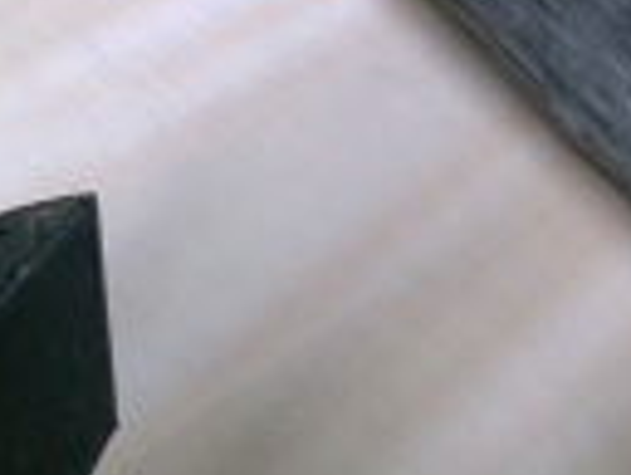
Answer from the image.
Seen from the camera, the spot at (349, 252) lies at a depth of 12.9 cm.
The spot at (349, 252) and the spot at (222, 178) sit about 1.8 cm from each other.
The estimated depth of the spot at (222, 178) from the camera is 13.3 cm.
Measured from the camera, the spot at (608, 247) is 12.8 cm away.
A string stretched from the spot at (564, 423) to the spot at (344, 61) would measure 5.3 cm.
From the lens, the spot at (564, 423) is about 12.2 cm away.
